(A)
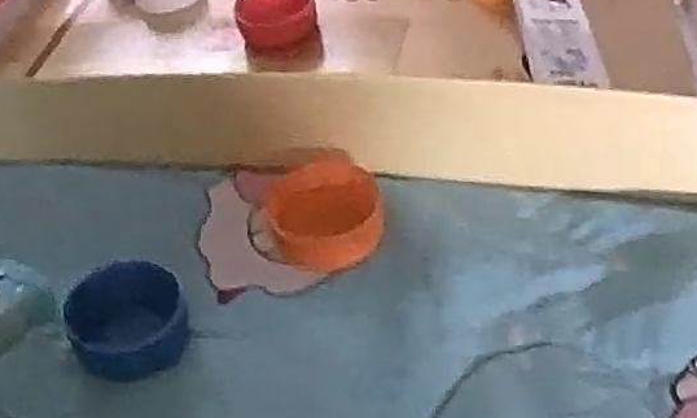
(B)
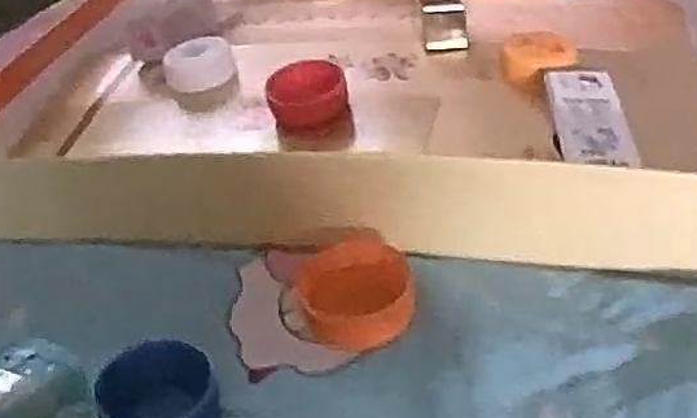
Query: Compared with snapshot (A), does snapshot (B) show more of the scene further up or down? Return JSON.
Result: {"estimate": "up"}
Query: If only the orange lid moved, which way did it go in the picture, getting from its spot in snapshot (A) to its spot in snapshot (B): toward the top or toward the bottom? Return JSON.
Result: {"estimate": "toward the bottom"}
